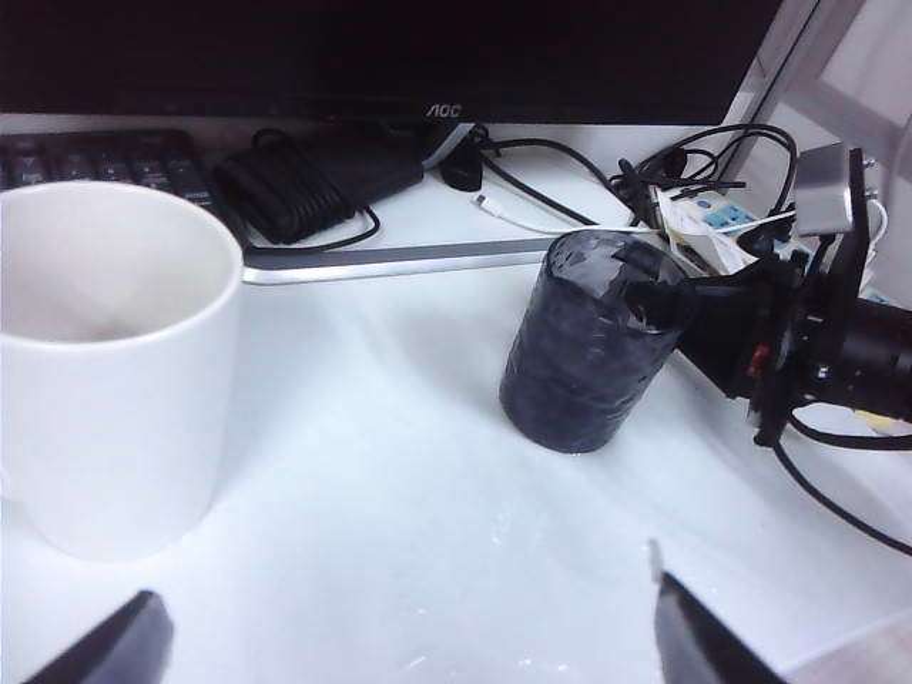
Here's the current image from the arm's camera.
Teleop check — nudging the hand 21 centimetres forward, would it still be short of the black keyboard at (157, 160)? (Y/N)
Y
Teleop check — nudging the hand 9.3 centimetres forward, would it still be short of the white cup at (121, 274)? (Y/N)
Y
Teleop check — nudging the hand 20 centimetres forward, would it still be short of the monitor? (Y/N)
Y
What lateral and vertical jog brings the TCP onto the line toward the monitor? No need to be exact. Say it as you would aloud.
seven centimetres left, then four centimetres up
